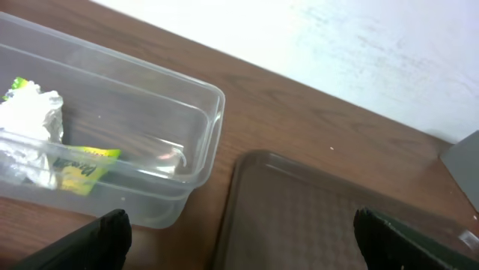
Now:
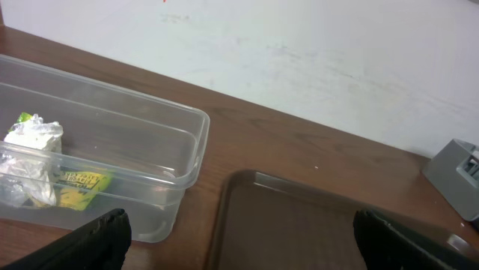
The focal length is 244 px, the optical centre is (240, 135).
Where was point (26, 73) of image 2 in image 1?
[16, 31]
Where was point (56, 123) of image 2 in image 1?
[55, 92]
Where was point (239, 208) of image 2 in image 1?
[250, 192]
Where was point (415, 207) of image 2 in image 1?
[429, 197]
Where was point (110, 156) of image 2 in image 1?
[115, 128]
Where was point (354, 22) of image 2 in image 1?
out of view
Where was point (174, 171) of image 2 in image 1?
[183, 148]
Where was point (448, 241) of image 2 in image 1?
[459, 236]
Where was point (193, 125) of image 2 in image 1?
[206, 102]
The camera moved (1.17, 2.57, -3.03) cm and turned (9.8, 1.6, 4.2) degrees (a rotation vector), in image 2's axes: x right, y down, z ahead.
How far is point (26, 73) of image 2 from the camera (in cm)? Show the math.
Same point in image 1: (16, 31)
Lens distortion: small
Corrected for the turn = (16, 31) rotated by (-9.8, -1.6, -4.2) degrees = (10, 91)
Shift in y = 91 - 73 = 18 px
Pixels from centre = 91 - 135 = -44 px
Depth = (focal length * move down - pixels from centre * move ahead) / shift = (244 * 2.57 - (-44) * (-3.03)) / 18 = (627.08 - 133.32) / 18 = 493.76 / 18 = 27.4 cm
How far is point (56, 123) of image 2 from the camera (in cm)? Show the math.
Same point in image 1: (55, 92)
Lens distortion: small
Corrected for the turn = (55, 92) rotated by (-9.8, -1.6, -4.2) degrees = (45, 148)
Shift in y = 148 - 123 = 25 px
Pixels from centre = 148 - 135 = 13 px
Depth = (focal length * move down - pixels from centre * move ahead) / shift = (244 * 2.57 - 13 * (-3.03)) / 25 = (627.08 - (-39.39)) / 25 = 666.47 / 25 = 26.7 cm
